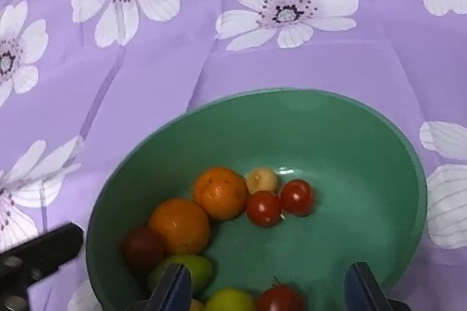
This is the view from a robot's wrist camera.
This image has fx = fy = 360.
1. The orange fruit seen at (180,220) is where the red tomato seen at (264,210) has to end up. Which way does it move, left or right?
Left
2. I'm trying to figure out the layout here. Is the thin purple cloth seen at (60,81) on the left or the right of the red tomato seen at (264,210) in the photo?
Left
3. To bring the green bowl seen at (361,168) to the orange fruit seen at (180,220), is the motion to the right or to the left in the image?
Left
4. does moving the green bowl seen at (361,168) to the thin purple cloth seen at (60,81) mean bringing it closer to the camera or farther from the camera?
Farther
